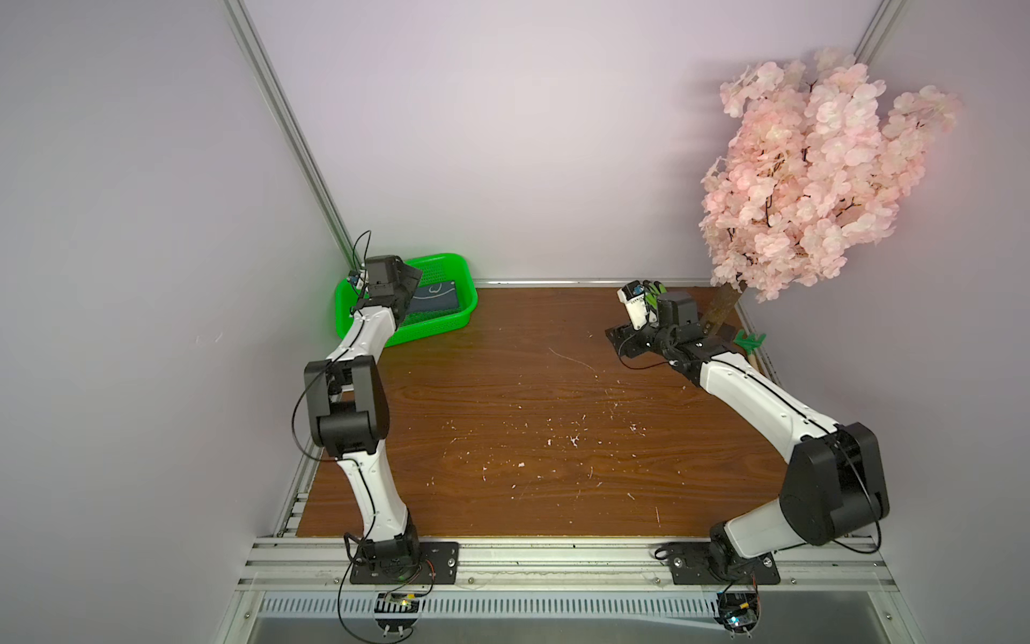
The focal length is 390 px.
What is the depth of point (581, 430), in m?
0.924
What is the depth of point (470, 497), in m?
0.832
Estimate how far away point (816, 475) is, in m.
0.426
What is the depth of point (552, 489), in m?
0.842
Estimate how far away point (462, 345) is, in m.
1.110
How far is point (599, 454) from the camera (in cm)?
88.7
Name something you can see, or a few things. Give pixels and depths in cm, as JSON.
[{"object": "aluminium front rail frame", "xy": [553, 592], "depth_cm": 73.5}]
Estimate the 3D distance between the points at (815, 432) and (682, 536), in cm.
44.5
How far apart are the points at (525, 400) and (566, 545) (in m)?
0.330
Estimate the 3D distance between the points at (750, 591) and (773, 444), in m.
0.426
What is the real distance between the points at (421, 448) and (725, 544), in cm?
63.9
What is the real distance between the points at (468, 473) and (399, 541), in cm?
23.4
